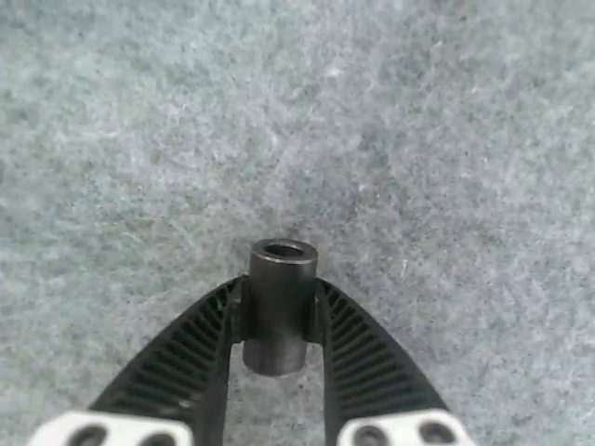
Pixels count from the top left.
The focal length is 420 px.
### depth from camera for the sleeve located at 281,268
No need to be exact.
11 cm

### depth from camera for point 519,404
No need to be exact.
15 cm

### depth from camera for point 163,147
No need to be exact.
13 cm

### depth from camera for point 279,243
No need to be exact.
13 cm

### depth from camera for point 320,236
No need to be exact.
14 cm

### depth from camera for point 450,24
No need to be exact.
14 cm

